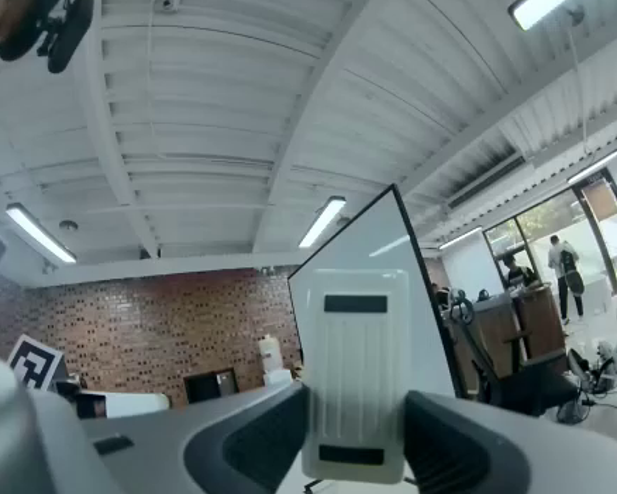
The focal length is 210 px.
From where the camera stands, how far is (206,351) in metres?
2.735

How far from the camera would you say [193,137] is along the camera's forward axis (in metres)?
1.739

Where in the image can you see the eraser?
(355, 369)

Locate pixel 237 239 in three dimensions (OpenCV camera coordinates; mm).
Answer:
(-1177, -127, 3559)

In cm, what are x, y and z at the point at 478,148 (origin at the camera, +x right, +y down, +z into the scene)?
(219.8, -143.8, 220.6)

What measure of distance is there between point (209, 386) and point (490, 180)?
499.6 centimetres

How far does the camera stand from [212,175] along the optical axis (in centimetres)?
220.3

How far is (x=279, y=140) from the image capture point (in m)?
1.967

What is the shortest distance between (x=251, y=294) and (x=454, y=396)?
10.307 ft

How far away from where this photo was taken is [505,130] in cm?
185.5

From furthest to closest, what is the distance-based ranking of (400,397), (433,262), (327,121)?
1. (433,262)
2. (327,121)
3. (400,397)

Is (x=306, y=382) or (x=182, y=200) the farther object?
(x=182, y=200)

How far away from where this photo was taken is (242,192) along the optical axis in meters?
2.555

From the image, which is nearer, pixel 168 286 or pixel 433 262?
pixel 168 286

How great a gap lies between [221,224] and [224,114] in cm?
170.6

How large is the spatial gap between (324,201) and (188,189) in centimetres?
173.0

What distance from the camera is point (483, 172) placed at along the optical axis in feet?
8.869

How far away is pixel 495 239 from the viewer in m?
4.039
